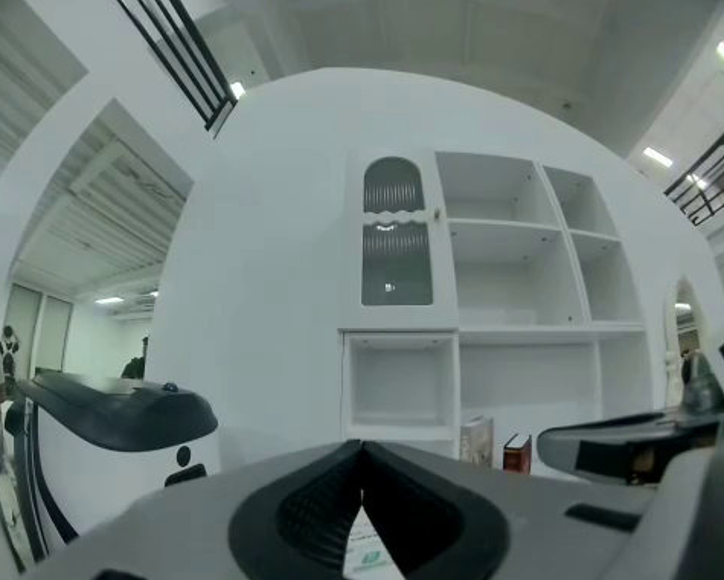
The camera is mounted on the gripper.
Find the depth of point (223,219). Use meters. approx. 1.167 meters
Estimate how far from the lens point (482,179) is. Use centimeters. approx. 84.6 centimeters
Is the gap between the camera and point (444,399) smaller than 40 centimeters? no
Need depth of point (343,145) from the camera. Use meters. approx. 1.201 meters
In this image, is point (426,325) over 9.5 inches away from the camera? yes
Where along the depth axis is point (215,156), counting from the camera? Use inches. approx. 57.1 inches
